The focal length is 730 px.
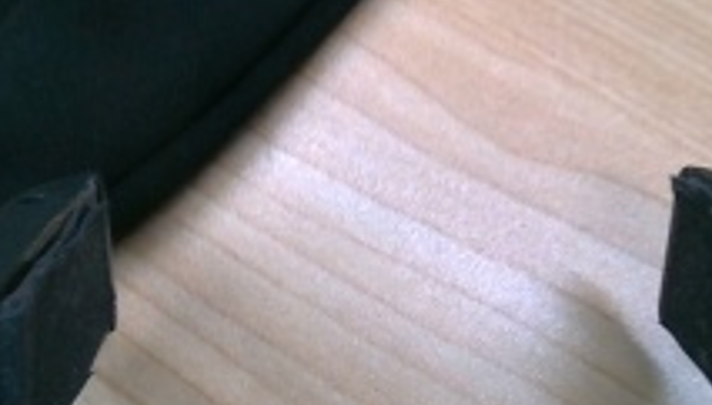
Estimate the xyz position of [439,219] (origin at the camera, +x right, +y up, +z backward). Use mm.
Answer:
(13, -3, -119)

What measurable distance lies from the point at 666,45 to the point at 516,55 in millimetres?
29

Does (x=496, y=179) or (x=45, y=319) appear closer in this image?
(x=45, y=319)

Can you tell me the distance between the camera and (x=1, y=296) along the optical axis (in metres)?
0.062

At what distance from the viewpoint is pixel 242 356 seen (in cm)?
10.8

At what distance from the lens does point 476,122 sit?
0.127 metres

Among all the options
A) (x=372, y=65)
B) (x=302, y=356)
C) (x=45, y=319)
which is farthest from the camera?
(x=372, y=65)

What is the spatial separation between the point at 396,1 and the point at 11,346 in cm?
9.9

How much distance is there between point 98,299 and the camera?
0.277 feet

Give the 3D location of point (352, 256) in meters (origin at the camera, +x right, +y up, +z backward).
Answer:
(-0.001, -0.008, -0.115)

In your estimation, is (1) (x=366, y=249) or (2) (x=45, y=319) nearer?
(2) (x=45, y=319)

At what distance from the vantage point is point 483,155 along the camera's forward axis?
0.409ft

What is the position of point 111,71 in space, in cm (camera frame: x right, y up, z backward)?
(-3.8, 2.0, -11.0)

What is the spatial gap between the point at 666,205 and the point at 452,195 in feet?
0.117

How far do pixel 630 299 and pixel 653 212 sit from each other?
0.016 metres

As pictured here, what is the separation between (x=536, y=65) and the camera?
0.437ft

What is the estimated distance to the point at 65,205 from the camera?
7.8 cm

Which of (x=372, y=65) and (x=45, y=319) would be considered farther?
(x=372, y=65)

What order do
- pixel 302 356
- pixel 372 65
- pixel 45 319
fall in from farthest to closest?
pixel 372 65 → pixel 302 356 → pixel 45 319

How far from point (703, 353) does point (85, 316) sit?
2.84 inches

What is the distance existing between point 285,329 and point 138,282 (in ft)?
0.078

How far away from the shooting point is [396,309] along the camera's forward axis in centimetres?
11.2

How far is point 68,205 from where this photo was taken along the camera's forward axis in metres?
0.078
